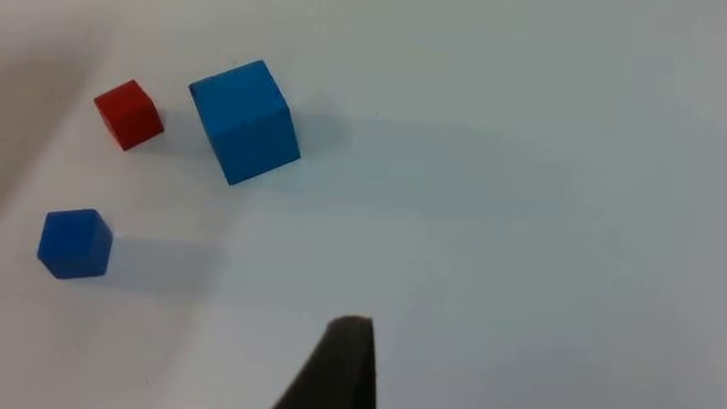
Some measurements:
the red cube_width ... 3 centimetres
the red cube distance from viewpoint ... 50 centimetres
